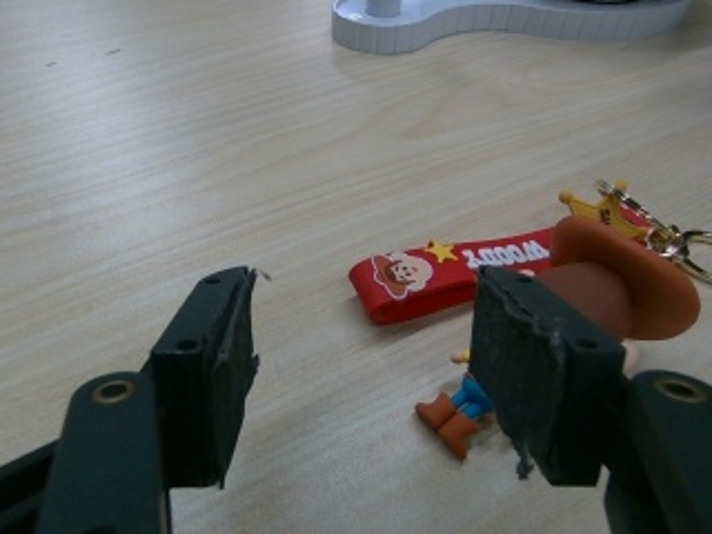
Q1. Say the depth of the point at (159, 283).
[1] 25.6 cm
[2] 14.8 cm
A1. 2

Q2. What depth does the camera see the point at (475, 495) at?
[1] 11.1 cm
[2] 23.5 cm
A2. 1

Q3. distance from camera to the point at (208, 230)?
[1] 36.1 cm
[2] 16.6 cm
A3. 2

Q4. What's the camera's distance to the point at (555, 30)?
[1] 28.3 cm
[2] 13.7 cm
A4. 1

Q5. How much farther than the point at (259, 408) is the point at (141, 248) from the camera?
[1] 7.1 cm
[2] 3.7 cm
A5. 2

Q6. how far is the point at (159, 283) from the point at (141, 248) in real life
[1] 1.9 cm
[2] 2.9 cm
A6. 1

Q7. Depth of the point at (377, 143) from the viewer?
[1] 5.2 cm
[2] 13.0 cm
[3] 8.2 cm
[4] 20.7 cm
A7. 4

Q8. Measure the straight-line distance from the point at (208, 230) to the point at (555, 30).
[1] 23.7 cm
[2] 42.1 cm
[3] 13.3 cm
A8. 1

